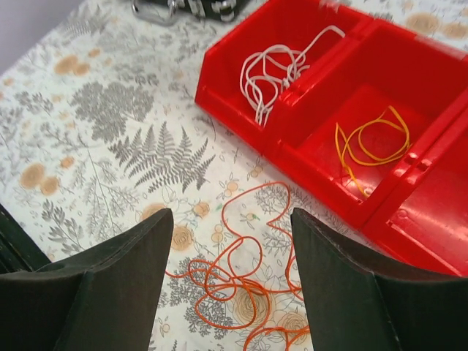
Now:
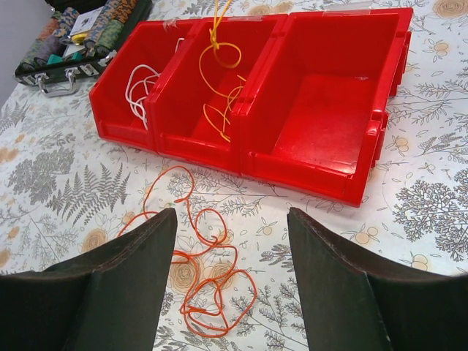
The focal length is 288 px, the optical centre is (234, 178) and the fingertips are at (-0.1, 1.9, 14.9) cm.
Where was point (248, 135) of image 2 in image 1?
[398, 203]
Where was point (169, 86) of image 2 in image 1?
[312, 91]
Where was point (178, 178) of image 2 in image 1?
[270, 189]
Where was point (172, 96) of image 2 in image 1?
[308, 103]
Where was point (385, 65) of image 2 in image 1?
out of view
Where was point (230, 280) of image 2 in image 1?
[302, 337]
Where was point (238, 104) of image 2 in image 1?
[404, 164]
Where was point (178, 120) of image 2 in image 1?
[299, 128]
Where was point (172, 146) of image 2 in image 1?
[284, 157]
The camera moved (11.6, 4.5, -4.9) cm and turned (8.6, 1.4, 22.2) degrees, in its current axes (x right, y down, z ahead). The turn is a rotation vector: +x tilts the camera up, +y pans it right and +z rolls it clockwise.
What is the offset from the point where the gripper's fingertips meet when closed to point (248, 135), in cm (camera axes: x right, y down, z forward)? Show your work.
In image 1: (398, 203)
Lens distortion: small
With the camera's turn undone = (398, 203) rotated by (-8.6, -1.4, -22.2) degrees = (396, 183)
Parallax in x = 396 - 248 = 148 px
Pixels from centre = 396 - 234 = 162 px
Depth = (focal length × move right - pixels from centre × move ahead) / parallax = (288 × 11.6 - 162 × (-4.9)) / 148 = (3340.8 - (-793.8)) / 148 = 4134.6 / 148 = 27.9 cm
Right of the camera = (x - centre x) × depth / focal length = (248 - 234) × 27.9 / 288 = 1.4 cm
Down from the camera = (y - centre y) × depth / focal length = (135 - 178) × 27.9 / 288 = -4.2 cm
Offset = (right, down, depth) - fingertips = (1.4, -4.2, 27.9) - (-0.1, 1.9, 14.9) = (1.5, -6.1, 13.0) cm
Between the fingers? no
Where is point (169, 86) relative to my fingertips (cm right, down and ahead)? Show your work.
In image 1: (312, 91)
Lens distortion: small
With the camera's turn undone = (312, 91) rotated by (-8.6, -1.4, -22.2) degrees = (273, 115)
Parallax in x = 273 - 169 = 104 px
Pixels from centre = 273 - 234 = 39 px
Depth = (focal length × move right - pixels from centre × move ahead) / parallax = (288 × 11.6 - 39 × (-4.9)) / 104 = (3340.8 - (-191.1)) / 104 = 3531.9 / 104 = 34.0 cm
Right of the camera = (x - centre x) × depth / focal length = (169 - 234) × 34.0 / 288 = -7.7 cm
Down from the camera = (y - centre y) × depth / focal length = (86 - 178) × 34.0 / 288 = -10.9 cm
Offset = (right, down, depth) - fingertips = (-7.7, -10.9, 34.0) - (-0.1, 1.9, 14.9) = (-7.6, -12.8, 19.1) cm
Between the fingers? no
